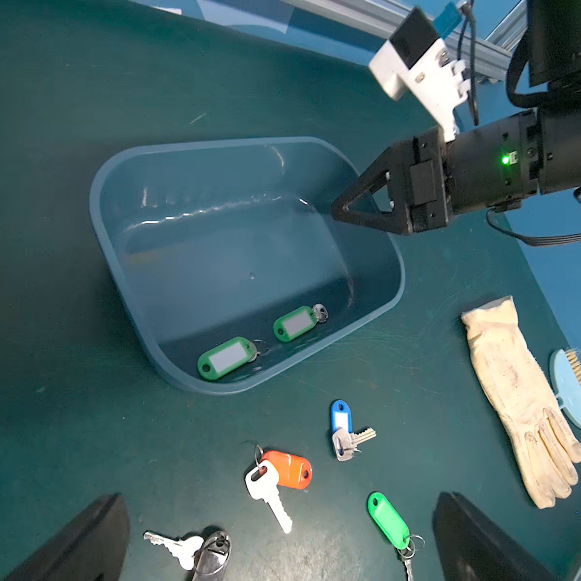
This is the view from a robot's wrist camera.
[request] Left or right of the claw is the blue-tagged key?
[reply] Right
[request] Distance from the jaw tips to the orange-red fob along the approach axis?
[reply] Approx. 110 mm
[request] Could you work out how far sideways the hand must move to line up with the orange-red fob?
[reply] 10 mm to the right
[request] How far in front of the tool tip does the blue-tagged key sit along the tool axis, ignoring sideways offset?
[reply] Approx. 164 mm
